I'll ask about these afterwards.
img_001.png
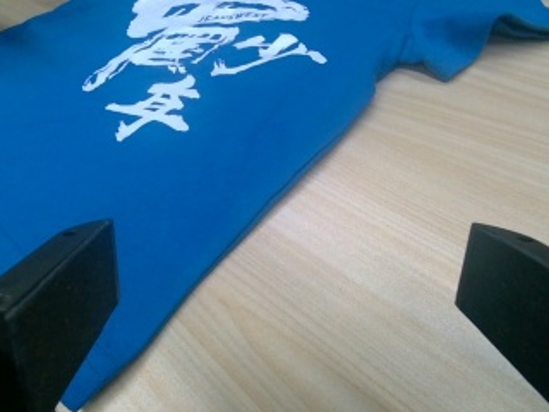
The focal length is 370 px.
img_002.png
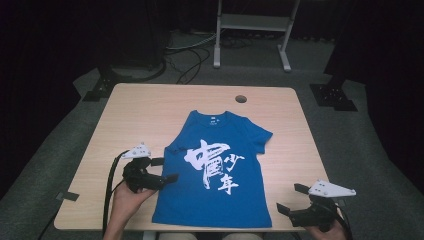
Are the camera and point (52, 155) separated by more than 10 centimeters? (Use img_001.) yes
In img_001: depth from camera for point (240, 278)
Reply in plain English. That's 15.0 centimeters.
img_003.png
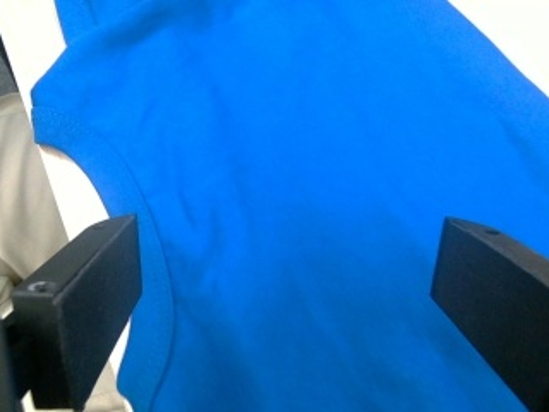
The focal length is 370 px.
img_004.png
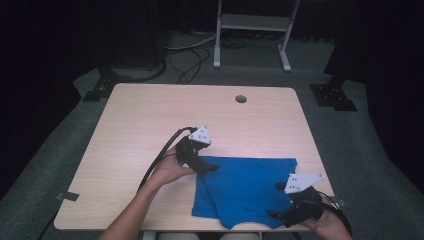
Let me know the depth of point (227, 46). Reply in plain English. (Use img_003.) That's 19.9 centimeters.
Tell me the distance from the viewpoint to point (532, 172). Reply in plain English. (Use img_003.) Depth: 17.3 centimeters.
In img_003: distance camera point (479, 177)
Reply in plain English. Estimated at 17.2 centimeters.
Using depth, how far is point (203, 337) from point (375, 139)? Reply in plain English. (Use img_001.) ~12.7 centimeters
